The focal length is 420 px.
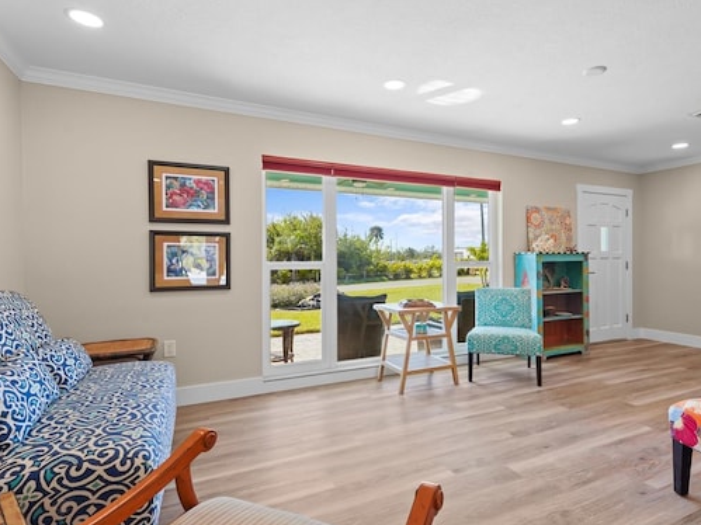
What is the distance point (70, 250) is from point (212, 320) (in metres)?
1.06

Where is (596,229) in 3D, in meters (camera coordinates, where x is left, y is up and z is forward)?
(-3.25, 0.43, 5.30)

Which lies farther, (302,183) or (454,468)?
(302,183)

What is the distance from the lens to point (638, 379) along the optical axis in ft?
12.1

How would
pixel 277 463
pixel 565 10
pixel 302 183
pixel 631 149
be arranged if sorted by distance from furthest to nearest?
1. pixel 631 149
2. pixel 302 183
3. pixel 277 463
4. pixel 565 10

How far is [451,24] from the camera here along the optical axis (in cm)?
221

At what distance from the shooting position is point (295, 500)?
2027mm

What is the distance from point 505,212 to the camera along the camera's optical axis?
4651 millimetres

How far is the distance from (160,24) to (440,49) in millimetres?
1547

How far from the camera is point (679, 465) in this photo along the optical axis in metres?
1.90

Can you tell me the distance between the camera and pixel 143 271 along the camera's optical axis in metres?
3.28

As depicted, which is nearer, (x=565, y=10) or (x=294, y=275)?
(x=565, y=10)

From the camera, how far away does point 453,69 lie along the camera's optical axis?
9.04 ft

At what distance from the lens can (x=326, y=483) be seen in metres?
2.17

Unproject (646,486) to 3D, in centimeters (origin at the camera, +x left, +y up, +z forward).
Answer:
(-148, -112, 199)

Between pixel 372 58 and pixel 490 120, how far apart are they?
5.25 feet

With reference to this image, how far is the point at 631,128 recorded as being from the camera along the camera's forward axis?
3865mm

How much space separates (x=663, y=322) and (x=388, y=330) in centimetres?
410

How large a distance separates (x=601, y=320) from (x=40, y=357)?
19.0 feet

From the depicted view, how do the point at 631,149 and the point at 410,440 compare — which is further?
the point at 631,149

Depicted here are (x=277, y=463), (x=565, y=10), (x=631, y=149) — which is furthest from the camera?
(x=631, y=149)

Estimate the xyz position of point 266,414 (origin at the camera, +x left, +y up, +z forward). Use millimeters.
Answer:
(598, -1108, 3145)

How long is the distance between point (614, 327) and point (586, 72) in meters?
4.03
